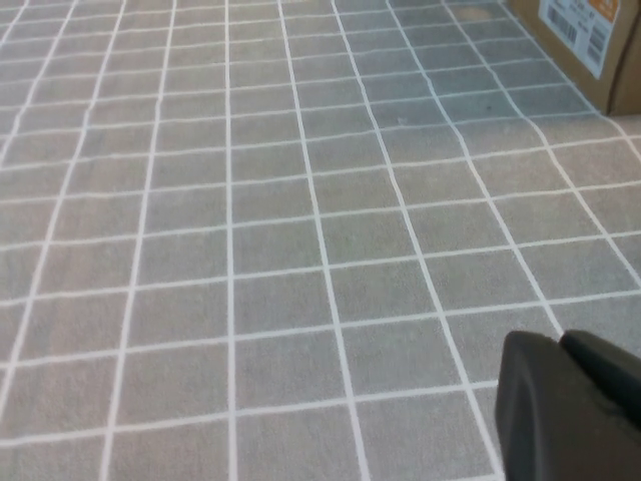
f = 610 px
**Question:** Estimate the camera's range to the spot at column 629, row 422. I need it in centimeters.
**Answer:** 8

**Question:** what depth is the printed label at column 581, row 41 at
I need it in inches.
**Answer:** 16

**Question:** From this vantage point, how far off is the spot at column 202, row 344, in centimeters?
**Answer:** 27

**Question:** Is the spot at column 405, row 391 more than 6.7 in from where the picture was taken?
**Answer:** Yes.

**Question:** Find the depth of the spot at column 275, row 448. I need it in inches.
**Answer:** 9

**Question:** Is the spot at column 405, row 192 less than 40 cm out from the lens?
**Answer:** Yes.

